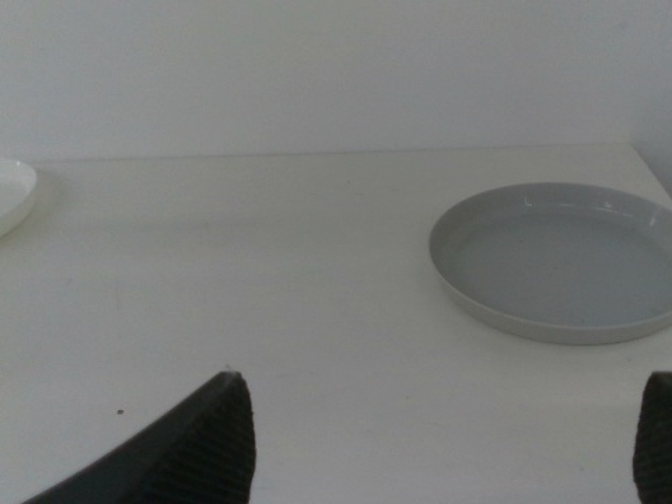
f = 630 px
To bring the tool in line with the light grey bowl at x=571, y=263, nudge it right.
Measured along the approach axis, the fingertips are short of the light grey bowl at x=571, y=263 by 12 inches.
